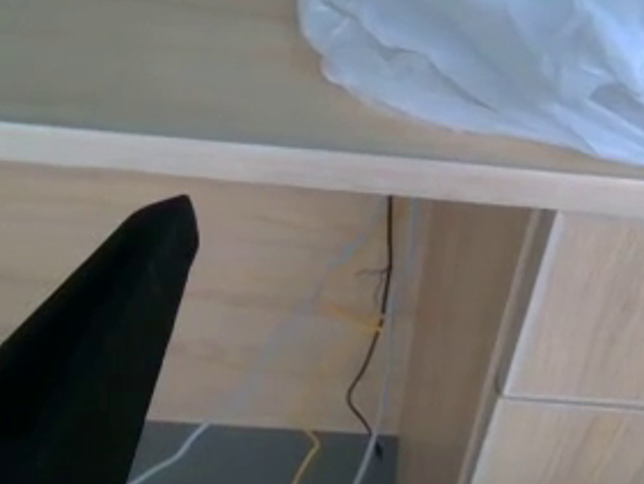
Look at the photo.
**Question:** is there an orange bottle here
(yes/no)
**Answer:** No.

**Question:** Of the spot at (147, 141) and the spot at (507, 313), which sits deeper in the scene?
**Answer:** The spot at (507, 313) is farther.

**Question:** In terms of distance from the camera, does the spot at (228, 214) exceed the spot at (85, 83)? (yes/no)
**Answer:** Yes.

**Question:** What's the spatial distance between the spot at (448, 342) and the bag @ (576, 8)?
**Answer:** The distance is about 42.6 cm.

